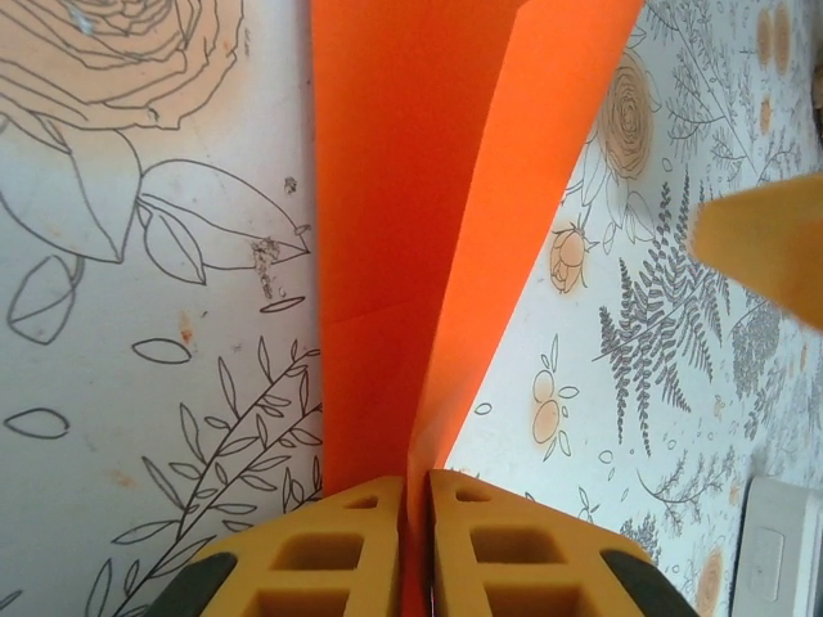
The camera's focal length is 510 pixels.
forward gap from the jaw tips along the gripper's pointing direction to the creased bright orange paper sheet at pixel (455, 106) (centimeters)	2.3
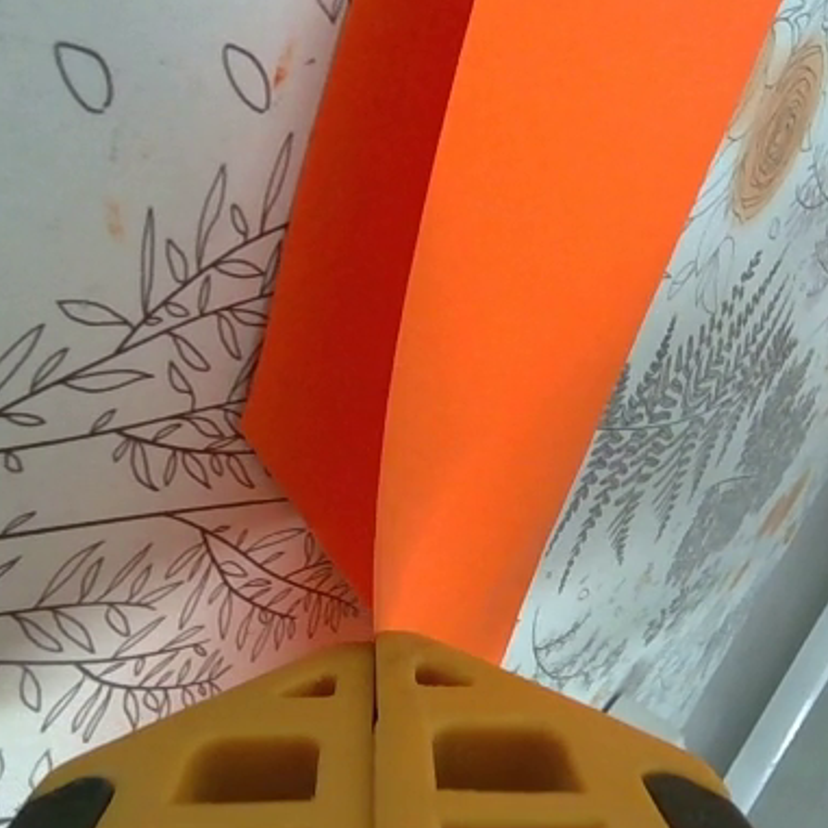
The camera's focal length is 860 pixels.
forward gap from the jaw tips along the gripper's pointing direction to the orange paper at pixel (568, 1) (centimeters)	3.9
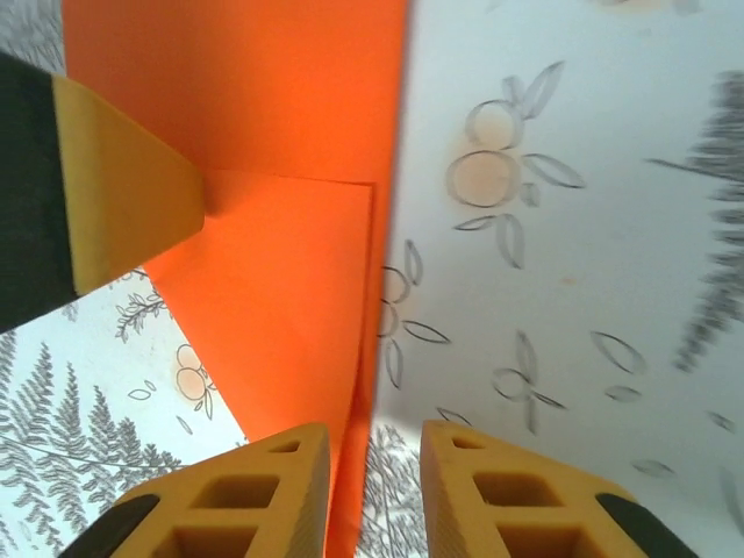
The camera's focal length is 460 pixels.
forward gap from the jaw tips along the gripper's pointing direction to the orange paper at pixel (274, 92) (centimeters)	4.0
